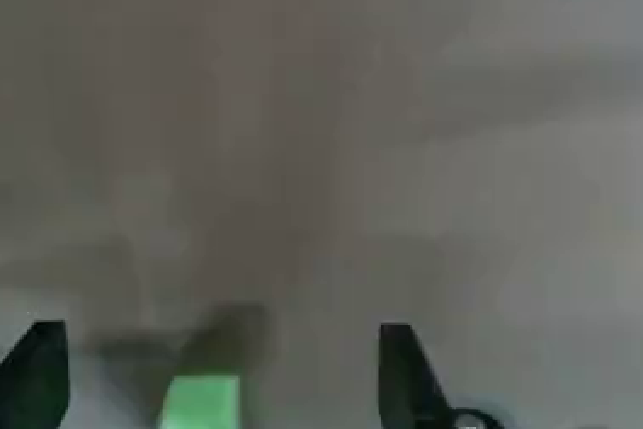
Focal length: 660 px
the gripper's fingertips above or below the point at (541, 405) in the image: above
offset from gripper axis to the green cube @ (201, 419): 0.3 in left / 1.2 in down
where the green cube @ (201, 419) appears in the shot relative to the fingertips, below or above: below
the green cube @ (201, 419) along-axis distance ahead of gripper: 0.7 in
